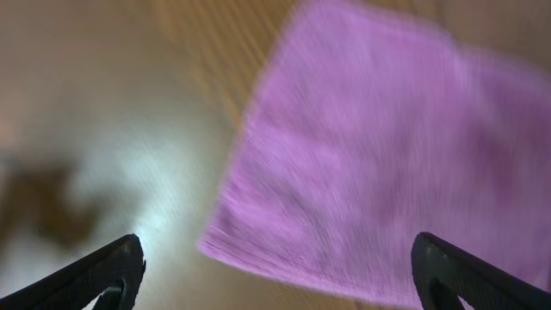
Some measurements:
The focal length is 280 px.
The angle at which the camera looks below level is 88°.
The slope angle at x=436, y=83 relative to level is 0°.
